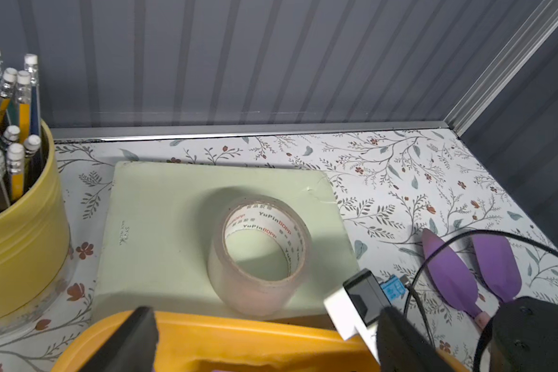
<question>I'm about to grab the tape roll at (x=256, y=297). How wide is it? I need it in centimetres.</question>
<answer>8.7</answer>
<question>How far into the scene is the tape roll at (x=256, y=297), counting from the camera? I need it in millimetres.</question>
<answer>278</answer>
